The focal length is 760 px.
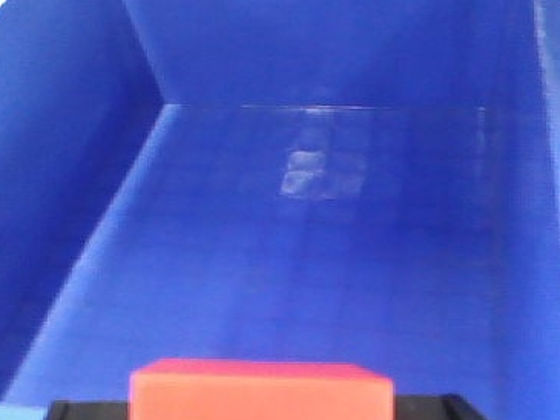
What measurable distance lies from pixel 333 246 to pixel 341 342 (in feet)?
0.292

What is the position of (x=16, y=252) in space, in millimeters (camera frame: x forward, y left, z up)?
(500, 176, -28)

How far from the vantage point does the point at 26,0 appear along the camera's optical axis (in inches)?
20.13

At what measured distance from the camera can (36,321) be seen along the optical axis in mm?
492

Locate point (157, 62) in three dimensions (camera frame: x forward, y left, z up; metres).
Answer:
(0.673, 0.108, 0.131)

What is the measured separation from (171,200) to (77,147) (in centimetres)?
8.2

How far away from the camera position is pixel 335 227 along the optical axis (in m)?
0.545

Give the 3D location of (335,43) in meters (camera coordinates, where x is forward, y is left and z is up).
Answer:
(0.631, -0.045, 0.136)

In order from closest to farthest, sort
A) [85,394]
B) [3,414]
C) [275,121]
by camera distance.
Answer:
[3,414] < [85,394] < [275,121]

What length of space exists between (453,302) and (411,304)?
2.5 cm

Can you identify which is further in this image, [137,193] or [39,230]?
[137,193]

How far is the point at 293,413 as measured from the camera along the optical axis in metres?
0.094

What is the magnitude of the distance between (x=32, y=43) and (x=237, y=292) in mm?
219

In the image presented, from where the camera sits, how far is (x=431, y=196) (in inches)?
22.14

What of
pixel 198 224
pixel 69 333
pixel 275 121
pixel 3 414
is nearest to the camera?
pixel 3 414

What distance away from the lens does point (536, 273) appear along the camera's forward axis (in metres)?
0.344

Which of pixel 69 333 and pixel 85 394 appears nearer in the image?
pixel 85 394

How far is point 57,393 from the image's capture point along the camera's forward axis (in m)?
0.446

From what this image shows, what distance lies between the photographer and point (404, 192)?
0.570 meters

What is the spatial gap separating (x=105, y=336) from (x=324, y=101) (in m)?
0.297

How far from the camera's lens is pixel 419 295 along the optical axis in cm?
48.7

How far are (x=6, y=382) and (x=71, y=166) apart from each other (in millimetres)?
183

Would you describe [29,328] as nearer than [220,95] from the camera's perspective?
Yes
